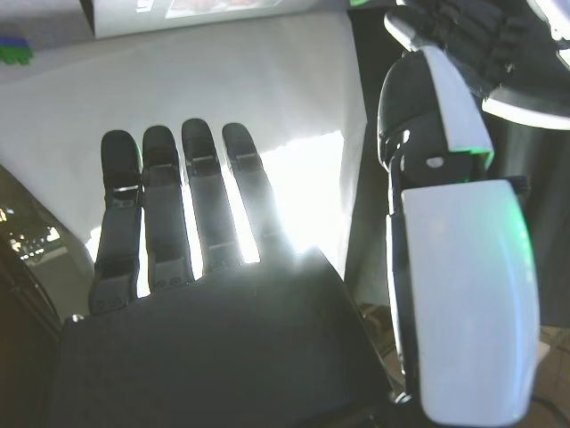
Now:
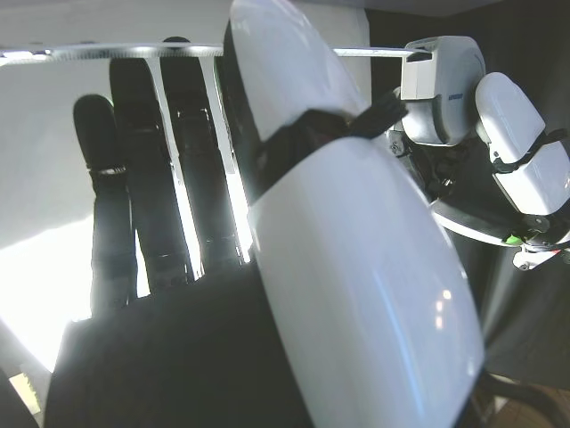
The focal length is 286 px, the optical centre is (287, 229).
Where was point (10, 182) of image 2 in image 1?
[88, 186]
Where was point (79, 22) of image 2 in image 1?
[125, 64]
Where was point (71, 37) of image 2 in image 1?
[121, 76]
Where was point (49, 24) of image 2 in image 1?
[105, 69]
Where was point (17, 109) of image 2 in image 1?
[89, 132]
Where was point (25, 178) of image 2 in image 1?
[98, 182]
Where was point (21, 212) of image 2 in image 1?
[98, 208]
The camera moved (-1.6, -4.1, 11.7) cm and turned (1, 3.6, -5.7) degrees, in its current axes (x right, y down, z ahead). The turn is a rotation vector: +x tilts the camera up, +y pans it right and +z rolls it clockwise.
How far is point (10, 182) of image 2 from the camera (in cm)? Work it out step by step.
Match in image 1: (88, 186)
Lens distortion: too large to triangulate
Depth by eye ≈ 32.1 cm
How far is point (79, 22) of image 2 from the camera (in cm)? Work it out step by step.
Match in image 1: (125, 64)
Lens distortion: too large to triangulate
Depth by eye ≈ 31.5 cm
